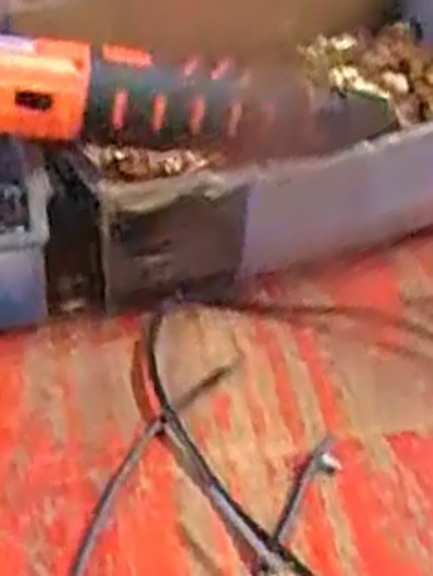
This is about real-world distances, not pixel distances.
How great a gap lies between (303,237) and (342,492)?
0.420 feet

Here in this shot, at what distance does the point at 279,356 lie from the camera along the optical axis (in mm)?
476

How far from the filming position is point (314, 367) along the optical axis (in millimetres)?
473

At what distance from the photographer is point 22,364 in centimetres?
47.5

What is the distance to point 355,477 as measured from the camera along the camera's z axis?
1.401 ft

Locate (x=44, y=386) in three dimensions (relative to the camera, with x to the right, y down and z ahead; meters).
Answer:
(-0.073, 0.041, 0.466)

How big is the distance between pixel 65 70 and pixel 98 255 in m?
0.08

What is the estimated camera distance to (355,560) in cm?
39.5

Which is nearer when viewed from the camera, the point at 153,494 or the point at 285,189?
the point at 153,494

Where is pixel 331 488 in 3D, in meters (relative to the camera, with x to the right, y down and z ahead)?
(0.044, 0.077, 0.422)

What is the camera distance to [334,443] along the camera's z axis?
43.9 cm

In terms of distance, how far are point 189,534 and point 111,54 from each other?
0.21 m

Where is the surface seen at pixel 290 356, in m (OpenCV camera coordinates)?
(0.032, 0.030, 0.476)

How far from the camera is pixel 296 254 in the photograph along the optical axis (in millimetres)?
505

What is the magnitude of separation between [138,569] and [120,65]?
8.61 inches

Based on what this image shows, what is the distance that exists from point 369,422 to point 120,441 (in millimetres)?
101

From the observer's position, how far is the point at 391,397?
1.518ft

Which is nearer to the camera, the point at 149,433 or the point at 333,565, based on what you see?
the point at 333,565

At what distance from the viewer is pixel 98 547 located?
0.40 m

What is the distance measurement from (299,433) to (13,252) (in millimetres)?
138
